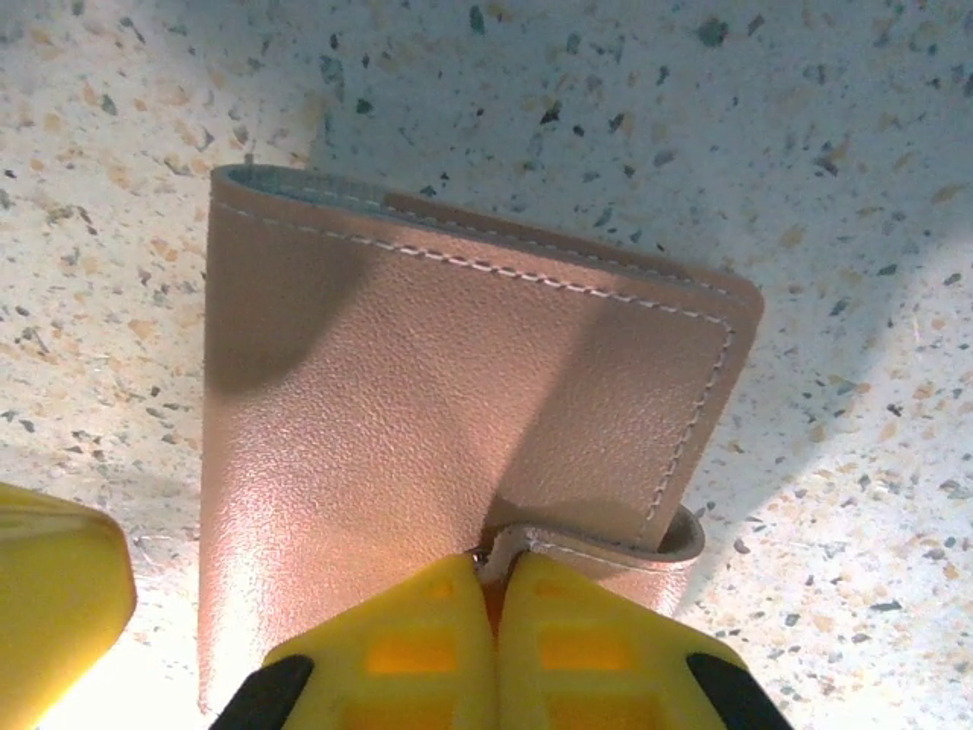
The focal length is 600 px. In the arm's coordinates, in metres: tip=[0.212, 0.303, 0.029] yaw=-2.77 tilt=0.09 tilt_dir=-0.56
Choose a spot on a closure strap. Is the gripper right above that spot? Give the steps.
Closure strap: at (608, 546)
Spot straight below the gripper: (502, 515)
Gap right in the image ~ 0.017 m
Gap up in the image ~ 0.007 m (measured in the arm's xy plane; from this camera angle, the point appears below the landing spot)
Image right, in the arm's axes = (cos(yaw), sin(yaw)) = (cos(-2.77), sin(-2.77)) = (-0.932, -0.363)
Image up, in the arm's axes = (-sin(yaw), cos(yaw)) = (0.363, -0.932)
Move = gap right * image right + gap up * image up = 0.017 * (-0.932, -0.363) + 0.007 * (0.363, -0.932) = (-0.013, -0.013) m
New position = tip + move = (0.212, 0.303) + (-0.013, -0.013) = (0.199, 0.290) m
Length of the move = sqrt((-0.013)**2 + (-0.013)**2) = 0.018 m
Lined up (within 0.02 m)? 0.018 < 0.02, so yes
